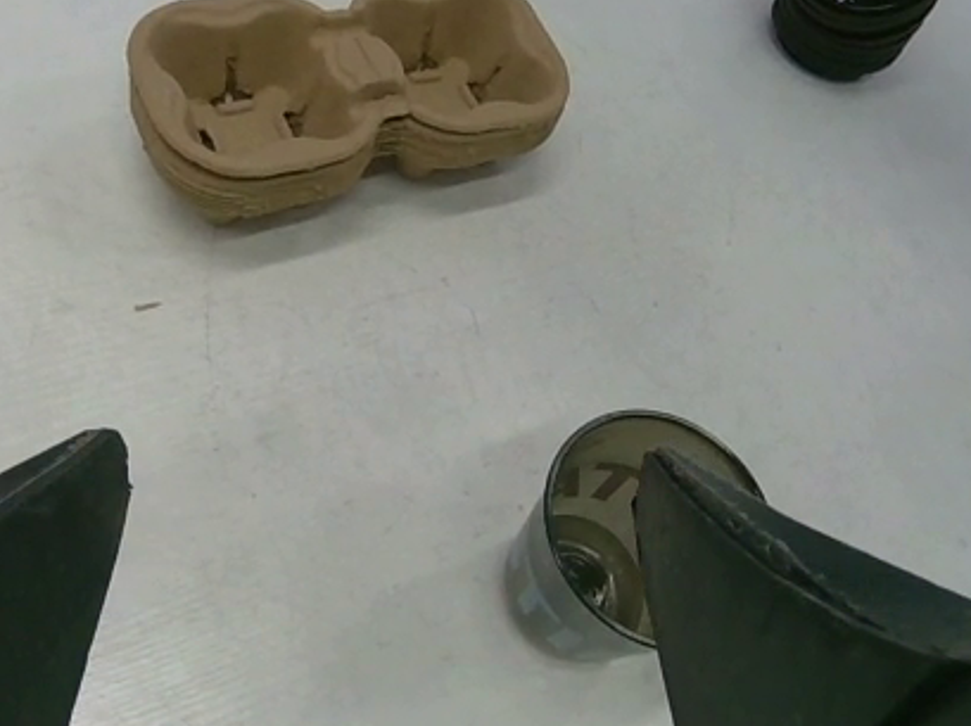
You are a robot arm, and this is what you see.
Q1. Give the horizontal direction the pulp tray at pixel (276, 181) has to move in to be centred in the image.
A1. right

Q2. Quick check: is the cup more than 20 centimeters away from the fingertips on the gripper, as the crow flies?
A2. yes

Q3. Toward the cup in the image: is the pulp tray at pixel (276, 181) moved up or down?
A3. down

